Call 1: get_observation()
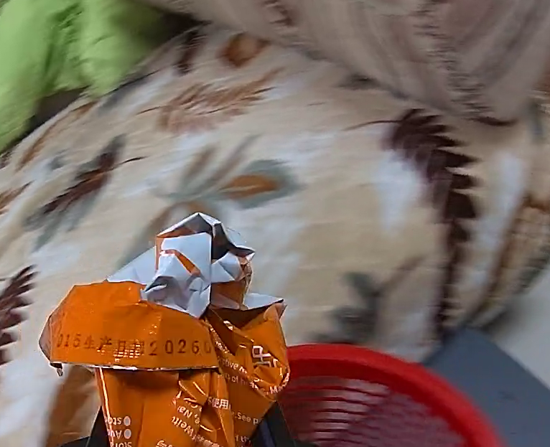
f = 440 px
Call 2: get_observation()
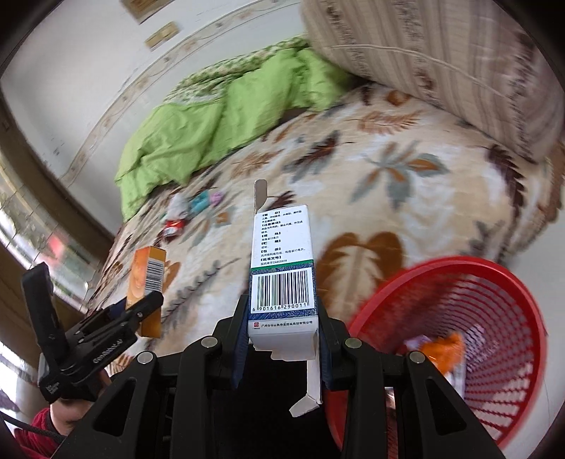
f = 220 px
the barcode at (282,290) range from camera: 104 millimetres
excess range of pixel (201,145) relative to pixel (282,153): 185 millimetres
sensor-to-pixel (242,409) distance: 170 millimetres
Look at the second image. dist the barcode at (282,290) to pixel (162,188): 910 millimetres
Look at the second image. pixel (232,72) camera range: 678 millimetres
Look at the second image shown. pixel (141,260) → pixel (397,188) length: 327 millimetres
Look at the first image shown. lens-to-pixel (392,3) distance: 284 millimetres
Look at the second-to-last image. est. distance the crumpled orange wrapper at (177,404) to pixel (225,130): 380 millimetres
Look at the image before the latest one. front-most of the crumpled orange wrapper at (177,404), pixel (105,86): the crumpled orange wrapper at (177,404)
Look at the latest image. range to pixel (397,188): 245 millimetres
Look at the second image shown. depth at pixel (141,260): 213 millimetres
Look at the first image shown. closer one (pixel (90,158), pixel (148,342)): pixel (148,342)
